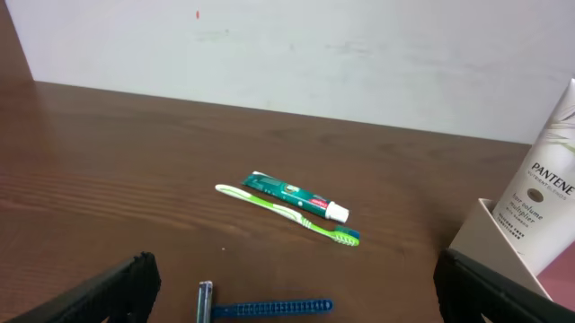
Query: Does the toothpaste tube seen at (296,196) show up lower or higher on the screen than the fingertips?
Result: higher
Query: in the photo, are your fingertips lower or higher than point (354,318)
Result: higher
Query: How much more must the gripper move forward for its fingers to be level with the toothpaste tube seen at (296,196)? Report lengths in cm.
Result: 23.2
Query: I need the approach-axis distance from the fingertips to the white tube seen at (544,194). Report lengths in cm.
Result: 12.4
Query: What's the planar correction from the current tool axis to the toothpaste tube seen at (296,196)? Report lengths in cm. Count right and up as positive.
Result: (+0.9, -12.3)
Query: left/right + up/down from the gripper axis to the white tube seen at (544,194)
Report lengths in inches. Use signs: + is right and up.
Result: (+7.9, -2.0)
